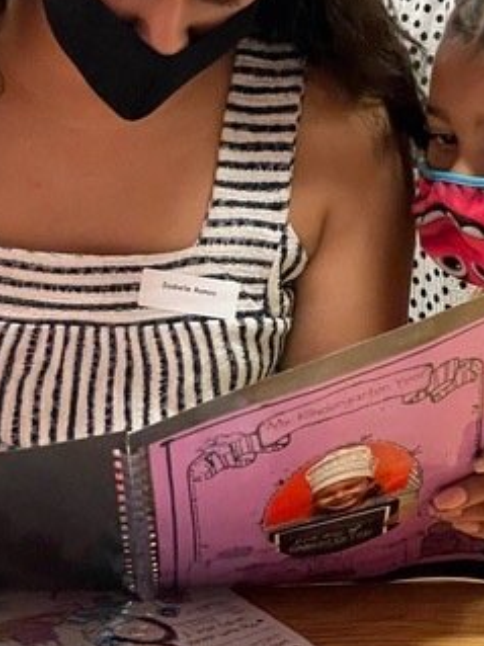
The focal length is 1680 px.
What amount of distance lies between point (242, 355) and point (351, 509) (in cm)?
26

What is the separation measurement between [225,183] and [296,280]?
118 millimetres

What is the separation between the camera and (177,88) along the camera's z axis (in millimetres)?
1424

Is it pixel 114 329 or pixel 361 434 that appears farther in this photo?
pixel 114 329

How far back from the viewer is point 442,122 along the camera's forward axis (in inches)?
63.9

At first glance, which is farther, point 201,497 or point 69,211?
point 69,211

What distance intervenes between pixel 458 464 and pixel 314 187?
33 centimetres

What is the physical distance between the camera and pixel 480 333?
122 cm

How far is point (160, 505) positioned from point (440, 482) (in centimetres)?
25

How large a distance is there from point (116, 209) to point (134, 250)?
0.04 m

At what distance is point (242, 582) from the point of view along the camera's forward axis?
1.39 metres

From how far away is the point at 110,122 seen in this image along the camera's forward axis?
153 centimetres

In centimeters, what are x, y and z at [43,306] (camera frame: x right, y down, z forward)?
(-18, -1, 150)

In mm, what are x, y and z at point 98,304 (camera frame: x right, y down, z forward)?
(-128, -16, 1505)

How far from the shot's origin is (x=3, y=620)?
4.42 feet

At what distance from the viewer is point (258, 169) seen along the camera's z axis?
1.53 metres

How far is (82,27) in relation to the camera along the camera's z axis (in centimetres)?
139

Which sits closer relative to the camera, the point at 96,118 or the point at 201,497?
the point at 201,497

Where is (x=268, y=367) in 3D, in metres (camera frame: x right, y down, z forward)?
(0.02, 0.04, 1.57)

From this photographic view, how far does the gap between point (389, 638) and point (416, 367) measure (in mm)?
255

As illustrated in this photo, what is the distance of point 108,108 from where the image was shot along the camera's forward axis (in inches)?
59.4
